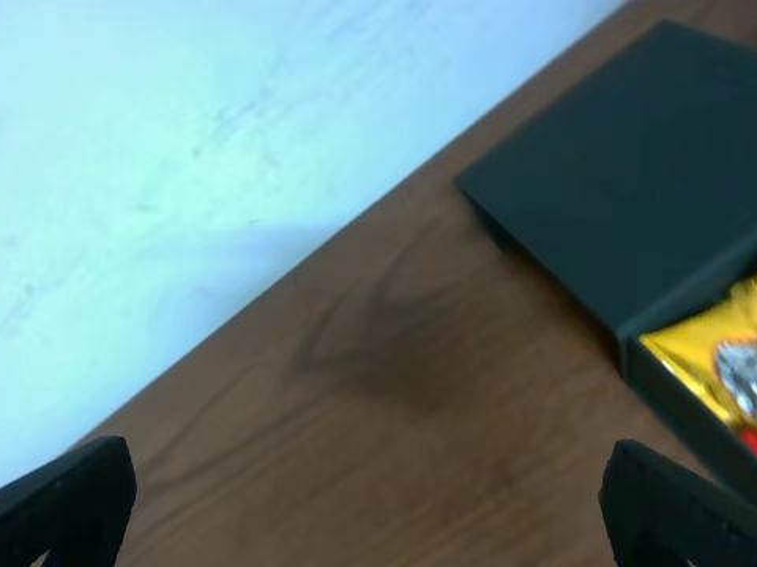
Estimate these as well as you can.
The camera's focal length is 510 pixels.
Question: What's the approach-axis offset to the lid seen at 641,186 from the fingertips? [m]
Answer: Something like 0.247 m.

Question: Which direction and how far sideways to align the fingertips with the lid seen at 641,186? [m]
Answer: Roughly 0.177 m right for the lid seen at 641,186.

